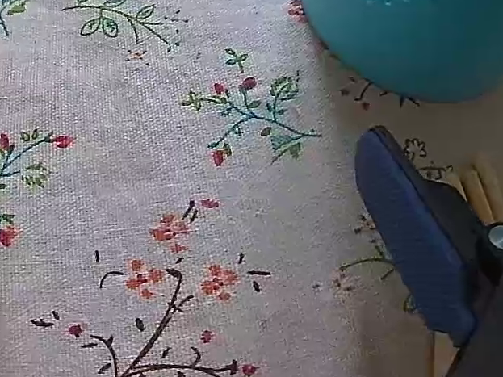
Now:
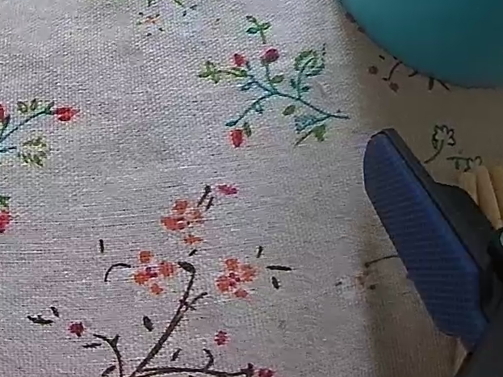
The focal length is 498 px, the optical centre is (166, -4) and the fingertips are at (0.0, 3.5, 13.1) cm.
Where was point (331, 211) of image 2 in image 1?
[306, 221]
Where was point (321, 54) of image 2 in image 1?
[295, 80]
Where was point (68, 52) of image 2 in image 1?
[64, 87]
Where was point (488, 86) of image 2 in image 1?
[457, 101]
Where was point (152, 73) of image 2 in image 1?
[140, 103]
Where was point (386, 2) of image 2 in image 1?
[352, 28]
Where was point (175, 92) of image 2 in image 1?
[161, 119]
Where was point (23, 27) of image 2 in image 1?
[24, 66]
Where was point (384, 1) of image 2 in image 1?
[350, 27]
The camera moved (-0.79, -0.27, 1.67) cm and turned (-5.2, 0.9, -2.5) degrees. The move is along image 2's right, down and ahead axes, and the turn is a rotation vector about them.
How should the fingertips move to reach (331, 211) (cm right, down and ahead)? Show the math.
In image 1: (306, 221)
Lens distortion: too large to triangulate
Estimated depth ~ 11.6 cm
Right of the camera ~ 4.3 cm
Down from the camera ~ 5.6 cm
From the fingertips = (right, down, depth) - fingertips = (4.3, 5.6, 11.6) - (0.0, 3.5, 13.1) = (4.3, 2.1, -1.5) cm
Would the fingertips close on that exact spot? maybe
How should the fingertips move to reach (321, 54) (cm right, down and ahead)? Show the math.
In image 1: (295, 80)
Lens distortion: small
With the camera's turn undone = (295, 80) rotated by (5.2, -0.9, 2.5) degrees = (283, 39)
Disparity in x = 283 - 321 = -38 px
Pixels from centre = 283 - 166 = 117 px
Depth = (focal length * move right - pixels from centre * move ahead) / disparity = (498 * (-0.79) - 117 * 1.67) / (-38) = (-393.42 - 195.39) / (-38) = -588.81 / (-38) = 15.5 cm
Right of the camera ~ 5.0 cm
Down from the camera ~ 1.9 cm
From the fingertips = (right, down, depth) - fingertips = (5.0, 1.9, 15.5) - (0.0, 3.5, 13.1) = (5.0, -1.6, 2.4) cm
Would the fingertips close on that exact spot? no
